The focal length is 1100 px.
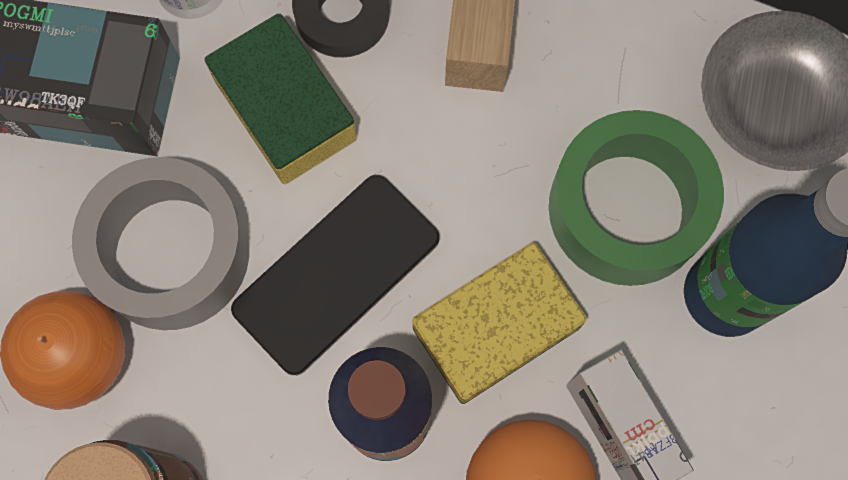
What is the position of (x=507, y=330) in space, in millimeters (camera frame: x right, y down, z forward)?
(54, 58, 707)

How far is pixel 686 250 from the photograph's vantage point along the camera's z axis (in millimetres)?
704

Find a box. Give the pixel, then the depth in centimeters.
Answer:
[627, 422], 65.6 centimeters

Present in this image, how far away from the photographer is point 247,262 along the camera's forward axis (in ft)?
2.455

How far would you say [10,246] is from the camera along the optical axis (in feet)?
2.475

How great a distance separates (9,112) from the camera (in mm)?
723

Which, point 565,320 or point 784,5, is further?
point 784,5

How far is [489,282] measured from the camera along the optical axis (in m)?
0.715

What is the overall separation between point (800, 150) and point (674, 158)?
9.8cm

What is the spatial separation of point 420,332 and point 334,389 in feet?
0.355

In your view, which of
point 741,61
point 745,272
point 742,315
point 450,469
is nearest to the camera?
point 745,272

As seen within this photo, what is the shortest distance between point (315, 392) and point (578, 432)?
17.6 centimetres

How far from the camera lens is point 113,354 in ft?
2.260

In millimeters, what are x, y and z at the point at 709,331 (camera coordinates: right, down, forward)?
(193, 62, 739)

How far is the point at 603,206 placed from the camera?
0.761 metres

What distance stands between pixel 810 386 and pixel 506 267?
0.719ft

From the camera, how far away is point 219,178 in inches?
30.17

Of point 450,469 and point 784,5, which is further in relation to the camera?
point 784,5
